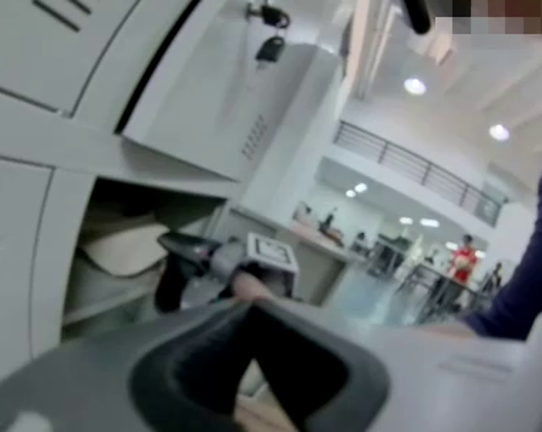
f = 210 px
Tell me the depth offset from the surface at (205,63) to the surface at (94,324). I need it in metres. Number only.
0.25

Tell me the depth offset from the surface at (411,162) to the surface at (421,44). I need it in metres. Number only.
-2.01

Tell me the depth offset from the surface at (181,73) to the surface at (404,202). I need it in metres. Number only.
5.34

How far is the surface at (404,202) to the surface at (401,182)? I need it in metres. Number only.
0.55

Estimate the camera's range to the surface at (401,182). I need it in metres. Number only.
5.39

